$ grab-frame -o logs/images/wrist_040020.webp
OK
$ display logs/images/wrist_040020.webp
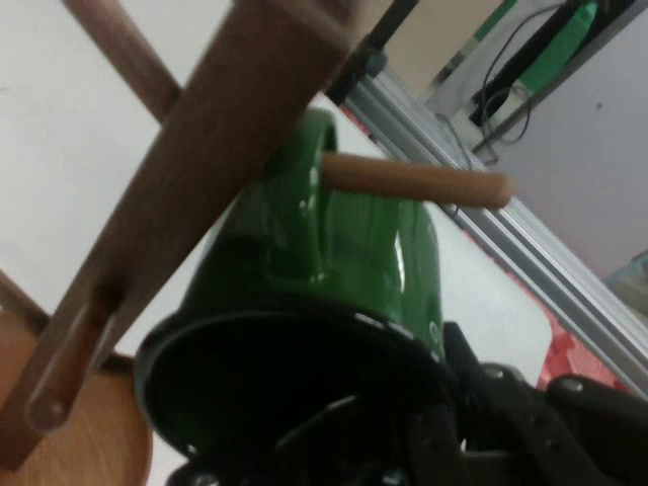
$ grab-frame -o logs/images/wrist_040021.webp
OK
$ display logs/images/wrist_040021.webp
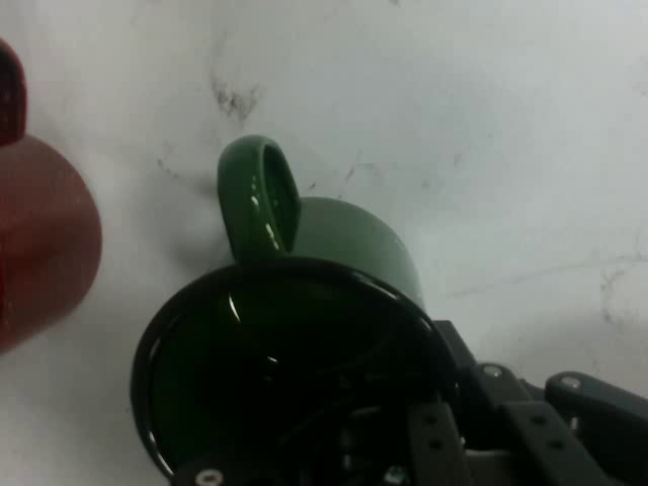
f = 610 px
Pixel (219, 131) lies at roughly 25.4 cm from the camera.
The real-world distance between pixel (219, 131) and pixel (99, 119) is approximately 4.9 cm.
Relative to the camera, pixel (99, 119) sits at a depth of 25.5 cm.
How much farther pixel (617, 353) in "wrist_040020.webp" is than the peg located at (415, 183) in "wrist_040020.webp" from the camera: 78.3 cm.
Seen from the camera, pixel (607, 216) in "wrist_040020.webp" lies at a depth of 101.3 cm.
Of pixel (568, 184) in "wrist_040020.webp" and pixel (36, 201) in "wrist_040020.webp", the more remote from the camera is pixel (568, 184) in "wrist_040020.webp".
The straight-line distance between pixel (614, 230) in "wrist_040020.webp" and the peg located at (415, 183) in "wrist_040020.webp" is 99.4 cm.
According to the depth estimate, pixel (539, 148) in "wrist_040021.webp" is 25.1 cm from the camera.
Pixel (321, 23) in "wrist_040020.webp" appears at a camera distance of 11.0 cm.
